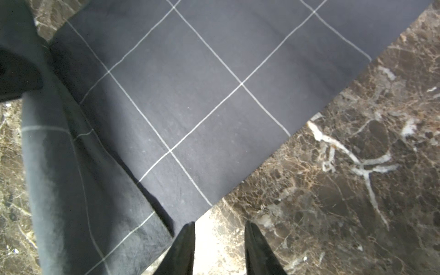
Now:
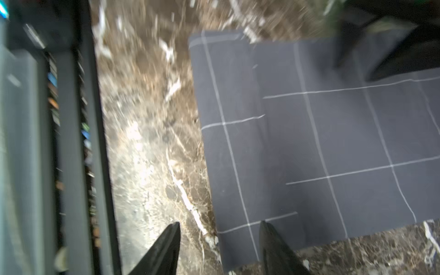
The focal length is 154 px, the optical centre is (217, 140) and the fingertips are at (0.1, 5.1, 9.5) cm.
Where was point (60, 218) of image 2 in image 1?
out of view
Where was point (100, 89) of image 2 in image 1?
out of view
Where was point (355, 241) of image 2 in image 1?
[232, 198]
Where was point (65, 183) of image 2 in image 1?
out of view
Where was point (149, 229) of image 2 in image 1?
out of view
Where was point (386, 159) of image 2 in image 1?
[234, 79]
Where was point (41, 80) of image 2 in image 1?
out of view
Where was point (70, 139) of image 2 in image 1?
out of view
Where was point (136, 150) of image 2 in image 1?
out of view
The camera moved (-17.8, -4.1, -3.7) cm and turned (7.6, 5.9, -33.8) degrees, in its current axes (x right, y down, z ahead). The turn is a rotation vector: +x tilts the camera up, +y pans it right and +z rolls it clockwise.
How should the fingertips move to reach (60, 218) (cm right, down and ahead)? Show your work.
Match in image 1: out of view, so can't triangulate
Depth by eye ≈ 14.3 cm
Right of the camera ≈ -14.7 cm
Down from the camera ≈ 6.8 cm
From the fingertips = (right, down, depth) − fingertips = (-14.7, 6.8, 14.3) − (0.1, 5.1, 9.5) = (-14.8, 1.7, 4.8) cm
Between the fingers? no
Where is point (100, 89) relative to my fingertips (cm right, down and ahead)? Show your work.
Match in image 1: out of view, so can't triangulate
Depth by eye ≈ 17.6 cm
Right of the camera ≈ -13.4 cm
Down from the camera ≈ -5.4 cm
From the fingertips = (right, down, depth) − fingertips = (-13.4, -5.4, 17.6) − (0.1, 5.1, 9.5) = (-13.5, -10.5, 8.1) cm
Between the fingers? no
